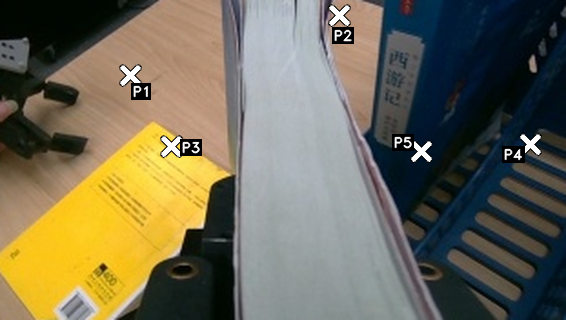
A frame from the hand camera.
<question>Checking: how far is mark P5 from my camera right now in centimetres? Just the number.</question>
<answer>28.5</answer>
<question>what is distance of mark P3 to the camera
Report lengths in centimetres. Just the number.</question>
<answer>42.6</answer>
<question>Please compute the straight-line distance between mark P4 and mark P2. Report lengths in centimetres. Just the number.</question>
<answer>29.5</answer>
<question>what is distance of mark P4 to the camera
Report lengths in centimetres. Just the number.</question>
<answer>40.6</answer>
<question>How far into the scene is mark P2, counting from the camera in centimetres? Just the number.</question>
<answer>56.9</answer>
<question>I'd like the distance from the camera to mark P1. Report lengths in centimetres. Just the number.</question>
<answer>53.7</answer>
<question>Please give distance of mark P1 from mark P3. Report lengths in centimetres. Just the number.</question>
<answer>17.7</answer>
